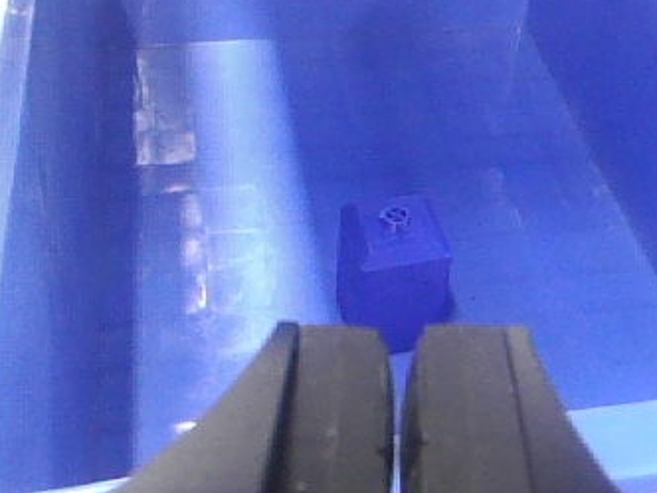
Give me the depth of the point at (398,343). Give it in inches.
About 19.7 in.

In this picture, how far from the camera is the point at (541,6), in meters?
About 0.680 m.

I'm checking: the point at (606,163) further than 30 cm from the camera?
Yep.

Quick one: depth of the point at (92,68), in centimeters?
About 56.1 cm.

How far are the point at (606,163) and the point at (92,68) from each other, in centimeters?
About 31.2 cm.

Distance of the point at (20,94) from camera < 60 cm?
Yep.

